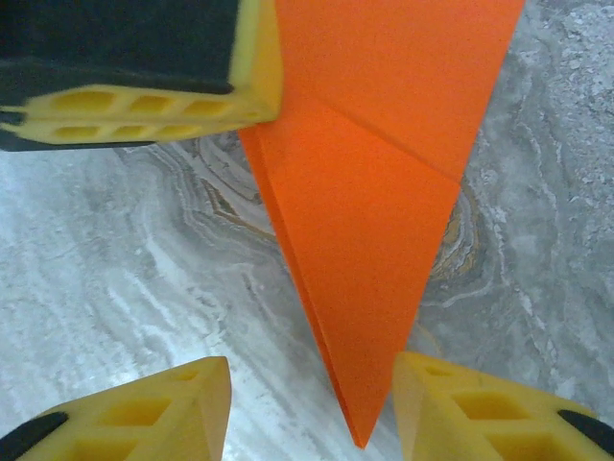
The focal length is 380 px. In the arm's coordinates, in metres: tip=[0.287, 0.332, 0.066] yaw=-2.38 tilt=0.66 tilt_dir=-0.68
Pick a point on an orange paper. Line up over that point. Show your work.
Orange paper: pixel (359, 163)
Spot straight below the gripper: (323, 353)
Offset right in the picture ≈ 0.015 m
Offset up in the picture ≈ 0.070 m
Picture right, in the arm's axes = (cos(yaw), sin(yaw)) = (cos(-2.38), sin(-2.38)) = (-0.724, -0.690)
Picture up, in the arm's axes = (-sin(yaw), cos(yaw)) = (0.690, -0.724)
Move = offset right × picture right + offset up × picture up = 0.015 × (-0.724, -0.690) + 0.070 × (0.690, -0.724) = (0.037, -0.061) m
Goal = tip + move = (0.287, 0.332) + (0.037, -0.061) = (0.324, 0.271) m
Length of the move = √(0.037² + (-0.061)²) = 0.071 m
Lined up before moving (within 0.02 m)? 0.071 ≥ 0.02, so no
